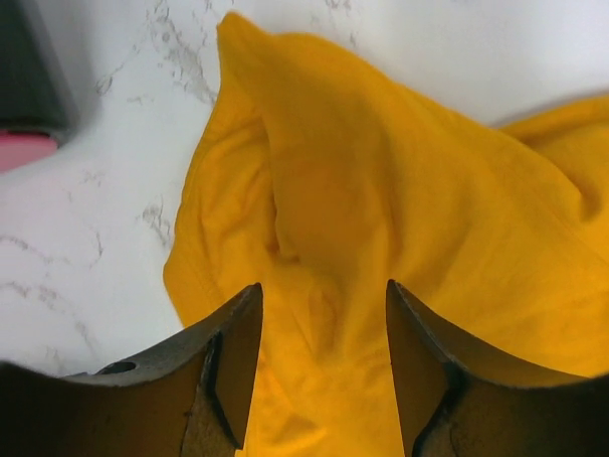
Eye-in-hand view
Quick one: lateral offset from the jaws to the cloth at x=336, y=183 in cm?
right 0.6 centimetres
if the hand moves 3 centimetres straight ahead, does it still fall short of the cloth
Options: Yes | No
Yes
